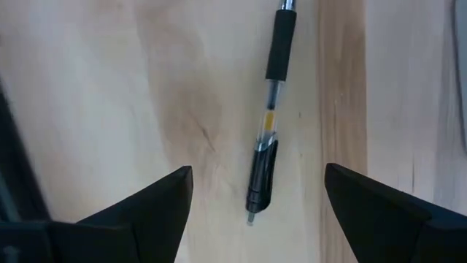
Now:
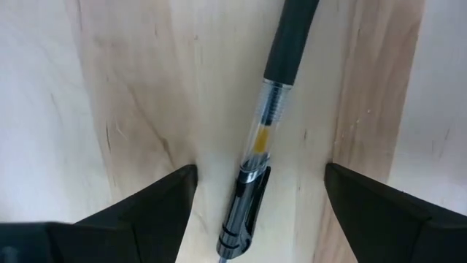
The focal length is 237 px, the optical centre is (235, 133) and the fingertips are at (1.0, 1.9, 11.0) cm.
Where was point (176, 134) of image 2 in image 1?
[212, 125]
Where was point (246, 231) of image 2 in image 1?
[266, 189]
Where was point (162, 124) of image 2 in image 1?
[201, 118]
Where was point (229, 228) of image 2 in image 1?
[253, 187]
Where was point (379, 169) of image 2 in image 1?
[357, 137]
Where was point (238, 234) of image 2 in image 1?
[260, 192]
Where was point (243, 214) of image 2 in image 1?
[262, 176]
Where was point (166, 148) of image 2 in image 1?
[205, 135]
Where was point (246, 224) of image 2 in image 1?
[265, 184]
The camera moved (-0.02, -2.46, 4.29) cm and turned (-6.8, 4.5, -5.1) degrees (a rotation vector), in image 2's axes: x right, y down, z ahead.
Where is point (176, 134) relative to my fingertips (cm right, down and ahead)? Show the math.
Match in image 1: (212, 125)
Lens distortion: small
Without the rotation = (212, 125) rotated by (6.8, -4.5, 5.1) degrees = (195, 93)
Disparity in y = 93 - 134 = -41 px
Pixels from centre = 93 - 133 = -40 px
Depth = (focal length * move down - pixels from centre * move ahead) / disparity = (237 * (-2.46) - (-40) * 4.29) / (-41) = (-583.02 - (-171.6)) / (-41) = -411.42 / (-41) = 10.0 cm
Right of the camera = (x - centre x) * depth / focal length = (176 - 235) * 10.0 / 237 = -2.5 cm
Down from the camera = (y - centre y) * depth / focal length = (134 - 133) * 10.0 / 237 = 0.0 cm
Offset = (right, down, depth) - fingertips = (-2.5, 0.0, 10.0) - (1.0, 1.9, 11.0) = (-3.5, -1.9, -1.0) cm
If I closed now, would that point be between the fingertips? no
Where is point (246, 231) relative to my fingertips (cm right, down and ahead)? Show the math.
Match in image 1: (266, 189)
Lens distortion: small
Without the rotation = (266, 189) rotated by (6.8, -4.5, 5.1) degrees = (243, 161)
Disparity in y = 161 - 231 = -70 px
Pixels from centre = 161 - 133 = 28 px
Depth = (focal length * move down - pixels from centre * move ahead) / disparity = (237 * (-2.46) - 28 * 4.29) / (-70) = (-583.02 - 120.12) / (-70) = -703.14 / (-70) = 10.0 cm
Right of the camera = (x - centre x) * depth / focal length = (246 - 235) * 10.0 / 237 = 0.5 cm
Down from the camera = (y - centre y) * depth / focal length = (231 - 133) * 10.0 / 237 = 4.1 cm
Offset = (right, down, depth) - fingertips = (0.5, 4.1, 10.0) - (1.0, 1.9, 11.0) = (-0.5, 2.2, -1.0) cm
If I closed now, would that point be between the fingertips? maybe
